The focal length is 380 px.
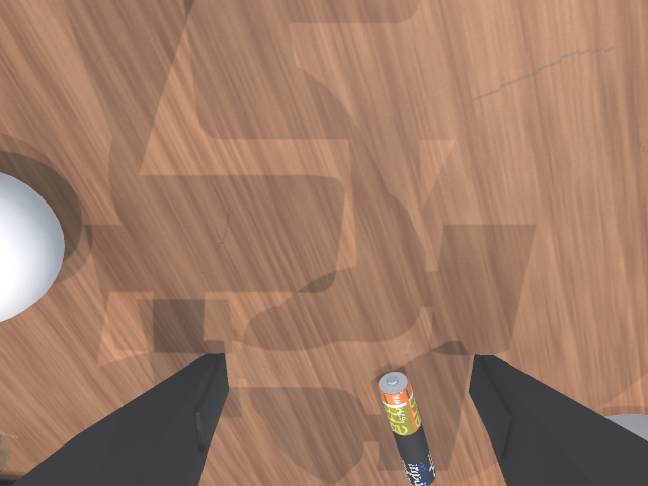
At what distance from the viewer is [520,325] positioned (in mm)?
120

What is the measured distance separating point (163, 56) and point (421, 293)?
9.6cm

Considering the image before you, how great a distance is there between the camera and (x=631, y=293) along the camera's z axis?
0.115m

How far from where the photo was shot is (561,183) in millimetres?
103

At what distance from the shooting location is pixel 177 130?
0.099m

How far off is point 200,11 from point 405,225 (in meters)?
0.075

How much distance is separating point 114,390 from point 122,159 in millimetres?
82

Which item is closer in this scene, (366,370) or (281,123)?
(281,123)

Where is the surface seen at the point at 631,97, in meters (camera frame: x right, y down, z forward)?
(0.077, -0.036, 0.094)

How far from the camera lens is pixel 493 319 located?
0.119 meters

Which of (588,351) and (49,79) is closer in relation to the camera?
(49,79)

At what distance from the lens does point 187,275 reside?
11.5 centimetres

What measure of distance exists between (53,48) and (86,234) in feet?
0.160

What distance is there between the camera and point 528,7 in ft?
0.288

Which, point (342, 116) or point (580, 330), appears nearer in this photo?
point (342, 116)

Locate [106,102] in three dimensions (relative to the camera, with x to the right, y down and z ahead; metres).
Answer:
(-0.056, -0.036, 0.097)

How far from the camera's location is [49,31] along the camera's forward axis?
91 millimetres
